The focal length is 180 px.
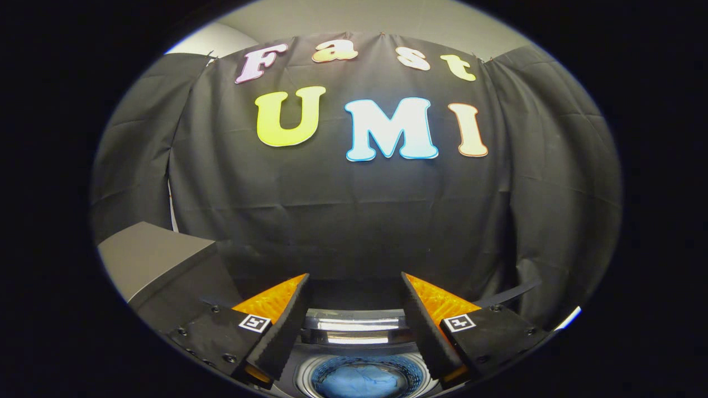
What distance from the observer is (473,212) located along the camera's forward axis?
657 mm

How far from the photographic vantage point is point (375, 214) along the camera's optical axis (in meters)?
0.687

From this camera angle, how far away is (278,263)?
725 mm

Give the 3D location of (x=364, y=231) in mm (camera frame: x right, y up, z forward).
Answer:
(42, -144, 698)

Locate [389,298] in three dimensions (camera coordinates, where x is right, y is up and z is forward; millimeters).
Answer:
(165, -538, 734)

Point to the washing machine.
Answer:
(354, 333)

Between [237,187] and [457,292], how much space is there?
1.211m

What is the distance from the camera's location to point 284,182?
697 mm

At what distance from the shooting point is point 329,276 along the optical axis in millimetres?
731

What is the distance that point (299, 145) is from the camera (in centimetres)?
68.3

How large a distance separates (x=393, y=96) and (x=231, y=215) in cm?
89.9

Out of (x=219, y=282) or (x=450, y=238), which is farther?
(x=450, y=238)

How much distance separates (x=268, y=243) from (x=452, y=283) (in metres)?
0.898

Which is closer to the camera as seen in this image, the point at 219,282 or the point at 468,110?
the point at 219,282

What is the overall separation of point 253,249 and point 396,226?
0.634m

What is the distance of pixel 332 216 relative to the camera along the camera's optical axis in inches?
27.67

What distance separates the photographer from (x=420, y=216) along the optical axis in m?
0.674
